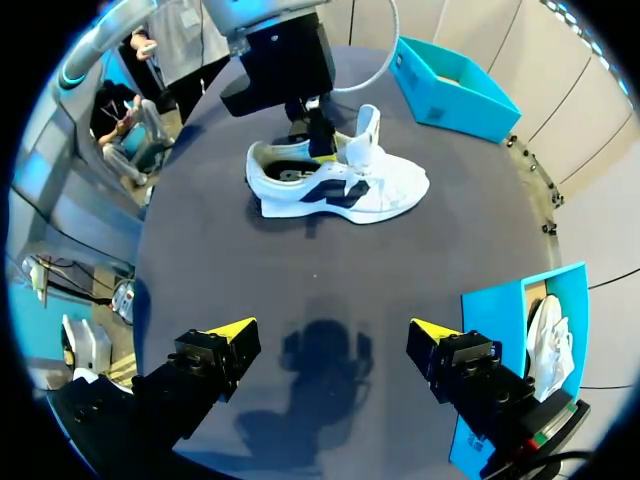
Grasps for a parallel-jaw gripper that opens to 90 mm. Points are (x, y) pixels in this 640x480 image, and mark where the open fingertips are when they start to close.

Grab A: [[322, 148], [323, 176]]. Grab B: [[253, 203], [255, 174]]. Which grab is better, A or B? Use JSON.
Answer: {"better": "A", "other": "finger_hits_object"}

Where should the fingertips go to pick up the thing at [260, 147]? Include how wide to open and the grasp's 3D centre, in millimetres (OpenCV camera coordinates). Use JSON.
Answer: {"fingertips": [[353, 136], [383, 131]], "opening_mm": 41, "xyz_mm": [42, -134, 224]}

